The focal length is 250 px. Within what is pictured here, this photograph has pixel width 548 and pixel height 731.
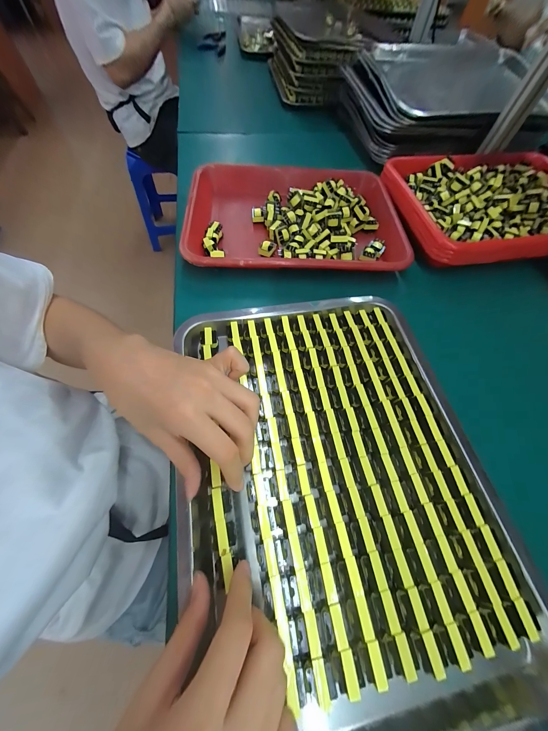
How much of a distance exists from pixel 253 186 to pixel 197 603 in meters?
0.574

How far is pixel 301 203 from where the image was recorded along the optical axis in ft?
1.384

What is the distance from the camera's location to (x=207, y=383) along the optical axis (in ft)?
0.658

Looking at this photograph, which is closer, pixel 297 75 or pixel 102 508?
pixel 102 508

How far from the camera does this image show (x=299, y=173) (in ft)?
1.465

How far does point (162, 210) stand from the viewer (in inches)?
61.32

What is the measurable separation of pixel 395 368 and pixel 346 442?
11.1cm

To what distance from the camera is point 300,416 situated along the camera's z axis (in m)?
0.260

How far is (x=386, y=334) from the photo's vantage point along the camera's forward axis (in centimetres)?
31.5

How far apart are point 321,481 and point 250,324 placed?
18.9cm

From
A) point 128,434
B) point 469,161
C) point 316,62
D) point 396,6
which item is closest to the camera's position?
point 128,434

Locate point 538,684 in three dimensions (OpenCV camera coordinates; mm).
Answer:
(197, 237, 186)

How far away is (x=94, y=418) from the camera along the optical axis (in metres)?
0.288

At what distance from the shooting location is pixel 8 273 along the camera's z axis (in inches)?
9.52

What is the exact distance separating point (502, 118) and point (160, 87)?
118.6cm

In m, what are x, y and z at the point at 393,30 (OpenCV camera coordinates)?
(0.365, -1.025, 0.766)

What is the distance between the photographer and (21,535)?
0.188m

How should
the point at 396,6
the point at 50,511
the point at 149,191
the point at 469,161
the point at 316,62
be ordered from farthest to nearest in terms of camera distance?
the point at 149,191
the point at 396,6
the point at 316,62
the point at 469,161
the point at 50,511

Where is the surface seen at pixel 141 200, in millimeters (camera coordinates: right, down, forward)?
(-701, -877, 1327)

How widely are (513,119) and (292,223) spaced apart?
446 millimetres

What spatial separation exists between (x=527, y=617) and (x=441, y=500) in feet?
0.292

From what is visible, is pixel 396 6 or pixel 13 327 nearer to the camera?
pixel 13 327

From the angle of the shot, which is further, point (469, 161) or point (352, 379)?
point (469, 161)
